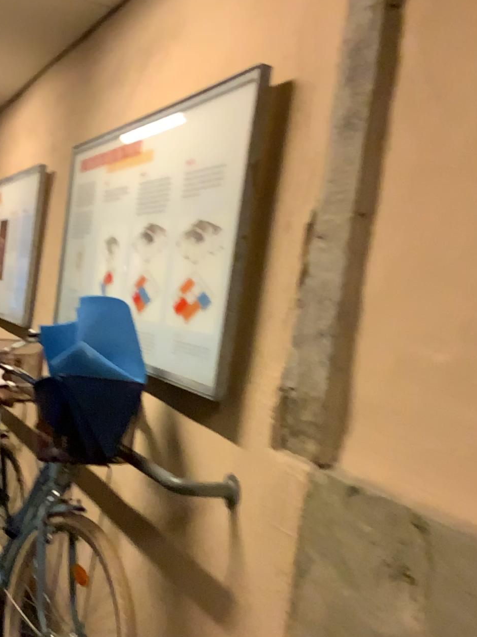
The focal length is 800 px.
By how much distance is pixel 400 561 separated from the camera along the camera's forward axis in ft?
5.00

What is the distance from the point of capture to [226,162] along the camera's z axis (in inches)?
88.6

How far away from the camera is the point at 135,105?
10.2ft

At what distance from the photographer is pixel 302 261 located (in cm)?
198

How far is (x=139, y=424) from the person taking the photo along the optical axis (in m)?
2.56

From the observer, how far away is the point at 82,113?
3.80 m

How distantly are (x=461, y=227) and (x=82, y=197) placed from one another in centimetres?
231

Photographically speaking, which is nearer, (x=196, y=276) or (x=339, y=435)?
(x=339, y=435)

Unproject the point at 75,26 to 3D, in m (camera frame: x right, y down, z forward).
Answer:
(-0.78, -1.38, 3.85)

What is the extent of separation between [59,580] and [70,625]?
0.13 meters

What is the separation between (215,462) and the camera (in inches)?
86.3

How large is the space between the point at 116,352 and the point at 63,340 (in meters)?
0.16

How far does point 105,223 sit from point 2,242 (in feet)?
6.19

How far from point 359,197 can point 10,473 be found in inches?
69.0

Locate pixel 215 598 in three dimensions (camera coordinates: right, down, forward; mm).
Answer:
(-63, 752, 2104)

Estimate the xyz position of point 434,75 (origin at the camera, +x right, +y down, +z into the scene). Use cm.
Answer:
(40, -49, 168)

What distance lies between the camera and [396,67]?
181 cm

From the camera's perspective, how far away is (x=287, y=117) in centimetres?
213

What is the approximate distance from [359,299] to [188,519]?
0.90 meters
